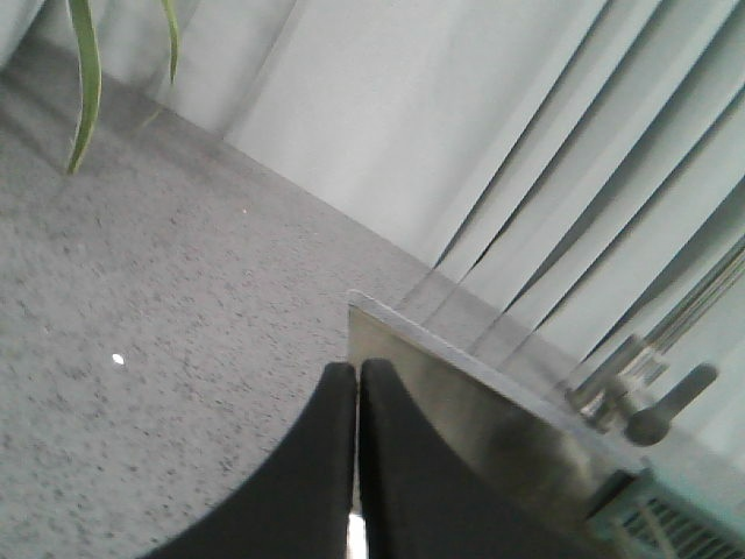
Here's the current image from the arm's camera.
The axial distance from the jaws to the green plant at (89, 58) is 11 inches.
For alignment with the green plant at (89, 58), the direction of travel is left.
